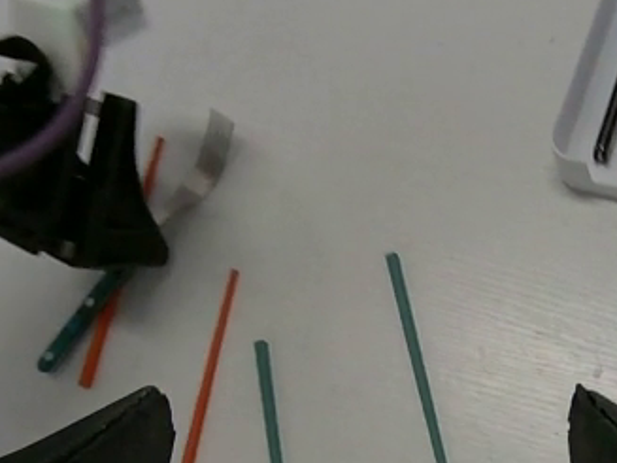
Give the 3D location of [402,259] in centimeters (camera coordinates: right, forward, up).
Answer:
(5.8, 44.9, -1.8)

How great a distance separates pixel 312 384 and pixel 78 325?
178 mm

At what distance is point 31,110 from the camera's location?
0.404 metres

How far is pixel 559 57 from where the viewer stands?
1.510ft

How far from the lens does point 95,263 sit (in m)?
0.447

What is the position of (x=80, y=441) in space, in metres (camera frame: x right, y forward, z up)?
(-0.034, 0.111, -0.031)

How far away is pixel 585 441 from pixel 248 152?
42.4 cm

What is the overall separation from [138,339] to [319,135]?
18.3cm

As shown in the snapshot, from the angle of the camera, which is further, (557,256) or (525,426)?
(557,256)

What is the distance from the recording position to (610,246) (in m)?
0.399

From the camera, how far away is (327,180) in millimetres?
496

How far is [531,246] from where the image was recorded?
1.373ft

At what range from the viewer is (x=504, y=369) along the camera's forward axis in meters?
0.396

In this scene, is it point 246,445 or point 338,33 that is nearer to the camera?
point 246,445

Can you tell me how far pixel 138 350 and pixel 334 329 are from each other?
141mm

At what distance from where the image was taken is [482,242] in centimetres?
43.2

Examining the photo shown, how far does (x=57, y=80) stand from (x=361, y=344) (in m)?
0.217

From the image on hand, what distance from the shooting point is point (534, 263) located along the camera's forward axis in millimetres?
414

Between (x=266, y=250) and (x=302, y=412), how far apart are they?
11.3 cm

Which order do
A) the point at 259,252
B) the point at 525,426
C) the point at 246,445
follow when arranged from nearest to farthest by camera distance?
1. the point at 525,426
2. the point at 246,445
3. the point at 259,252

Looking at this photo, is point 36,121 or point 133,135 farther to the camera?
point 133,135

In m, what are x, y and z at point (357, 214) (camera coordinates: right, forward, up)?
(0.032, 0.475, 0.010)

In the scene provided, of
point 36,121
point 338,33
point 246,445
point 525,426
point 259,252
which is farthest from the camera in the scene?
point 338,33
